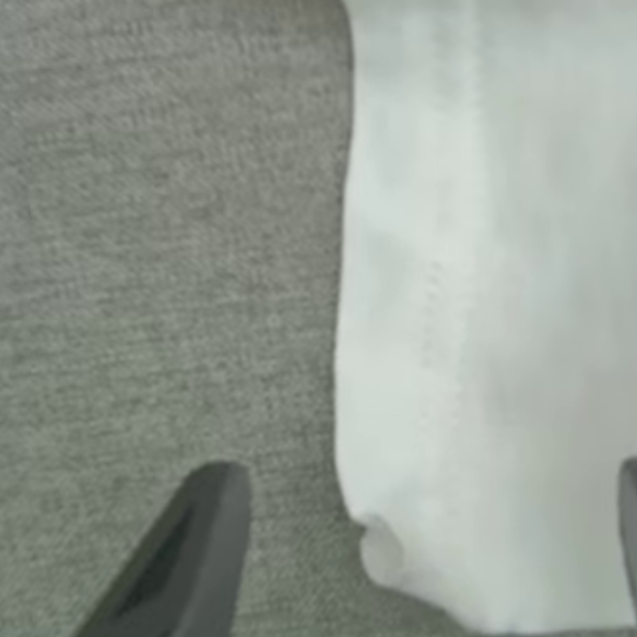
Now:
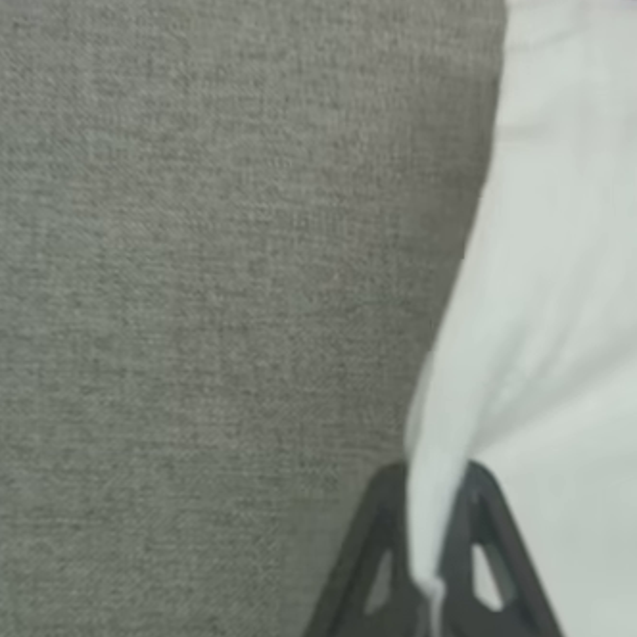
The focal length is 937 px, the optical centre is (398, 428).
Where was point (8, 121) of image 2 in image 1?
out of view
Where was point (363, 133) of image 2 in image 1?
out of view
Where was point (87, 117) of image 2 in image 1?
out of view
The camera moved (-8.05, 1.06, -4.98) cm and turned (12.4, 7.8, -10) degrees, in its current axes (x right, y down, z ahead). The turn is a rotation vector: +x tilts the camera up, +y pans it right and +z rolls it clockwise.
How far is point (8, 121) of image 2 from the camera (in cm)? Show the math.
Same point in image 1: out of view, so can't triangulate
Depth ≈ 15.7 cm
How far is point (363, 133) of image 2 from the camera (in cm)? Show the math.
Same point in image 1: out of view, so can't triangulate
Depth ≈ 17.2 cm
